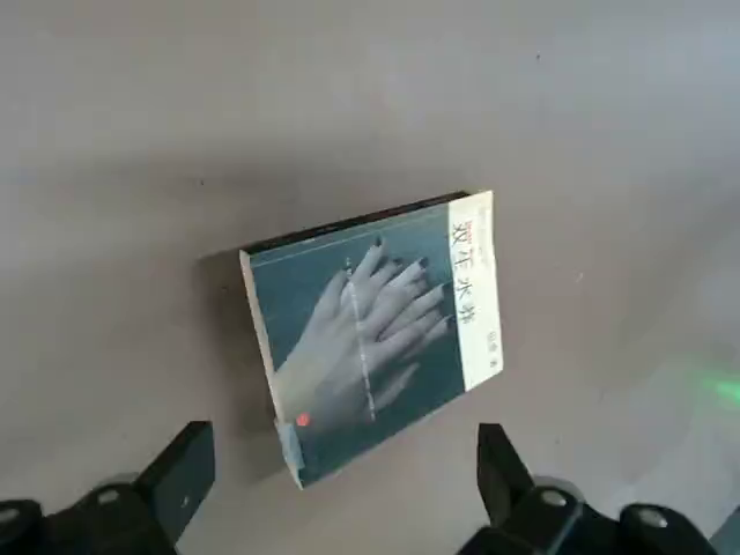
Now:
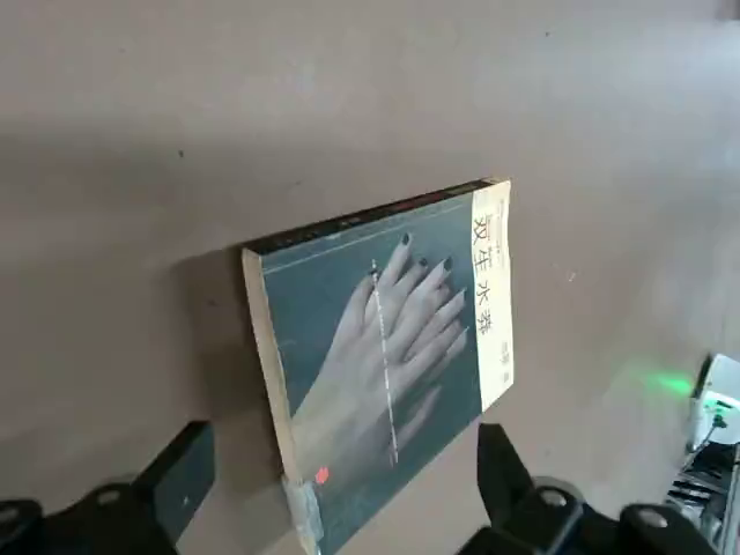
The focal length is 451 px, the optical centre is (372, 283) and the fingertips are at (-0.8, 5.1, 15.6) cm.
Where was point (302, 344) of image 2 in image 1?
[285, 319]
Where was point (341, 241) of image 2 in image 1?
[318, 243]
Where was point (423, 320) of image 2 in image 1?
[399, 308]
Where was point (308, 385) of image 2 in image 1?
[289, 350]
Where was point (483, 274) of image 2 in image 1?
[464, 272]
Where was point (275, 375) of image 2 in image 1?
[264, 341]
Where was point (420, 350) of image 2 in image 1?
[395, 332]
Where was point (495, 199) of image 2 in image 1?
[475, 207]
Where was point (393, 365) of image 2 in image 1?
[368, 343]
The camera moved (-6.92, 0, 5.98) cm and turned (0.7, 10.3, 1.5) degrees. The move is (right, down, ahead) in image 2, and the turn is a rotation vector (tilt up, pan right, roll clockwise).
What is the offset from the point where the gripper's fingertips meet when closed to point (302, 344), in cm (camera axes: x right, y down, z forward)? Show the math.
Match in image 1: (285, 319)
Lens distortion: small
With the camera's turn undone = (285, 319) rotated by (-0.7, -10.3, -1.5) degrees = (198, 330)
Parallax in x = 198 - 302 = -104 px
Pixels from centre = 198 - 372 = -174 px
Depth = (focal length * move right - pixels from centre * move ahead) / parallax = (451 * (-6.92) - (-174) * 5.98) / (-104) = (-3120.92 - (-1040.52)) / (-104) = -2080.4 / (-104) = 20.0 cm
Right of the camera = (x - centre x) * depth / focal length = (302 - 372) * 20.0 / 451 = -3.1 cm
Down from the camera = (y - centre y) * depth / focal length = (344 - 283) * 20.0 / 451 = 2.7 cm
Offset = (right, down, depth) - fingertips = (-3.1, 2.7, 20.0) - (-0.8, 5.1, 15.6) = (-2.3, -2.4, 4.4) cm
Between the fingers? no
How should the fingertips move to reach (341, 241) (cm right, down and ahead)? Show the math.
Match in image 1: (318, 243)
Lens distortion: small
With the camera's turn undone = (318, 243) rotated by (-0.7, -10.3, -1.5) degrees = (232, 250)
Parallax in x = 232 - 341 = -109 px
Pixels from centre = 232 - 372 = -140 px
Depth = (focal length * move right - pixels from centre * move ahead) / parallax = (451 * (-6.92) - (-140) * 5.98) / (-109) = (-3120.92 - (-837.2)) / (-109) = -2283.72 / (-109) = 21.0 cm
Right of the camera = (x - centre x) * depth / focal length = (341 - 372) * 21.0 / 451 = -1.4 cm
Down from the camera = (y - centre y) * depth / focal length = (241 - 283) * 21.0 / 451 = -2.0 cm
Offset = (right, down, depth) - fingertips = (-1.4, -2.0, 21.0) - (-0.8, 5.1, 15.6) = (-0.6, -7.1, 5.4) cm
Between the fingers? no
